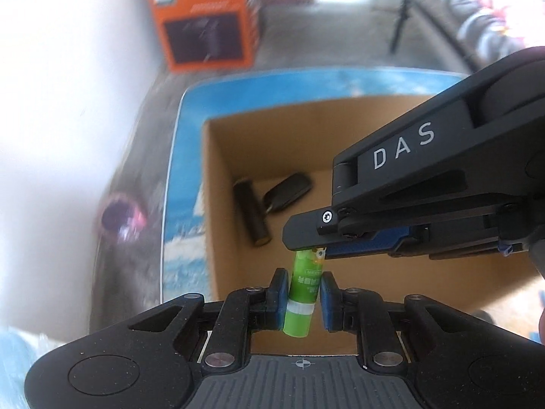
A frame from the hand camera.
### How much length does the black key fob have?
Around 64 mm, longest side.

### Work out whether the orange carton or the black key fob is the more distant one.
Probably the orange carton.

### So which is further, the blue printed worktop or the small green tube?
The more distant is the blue printed worktop.

### How wide is the black key fob, so I know how far to open the claw?
Roughly 30 mm.

### How far away from the viewer does the dark cylinder sit?
Depth: 296 mm.

### Estimate the distance that separates the small green tube seen at (x=300, y=294) and the orange carton seen at (x=200, y=21).
It's about 1207 mm.

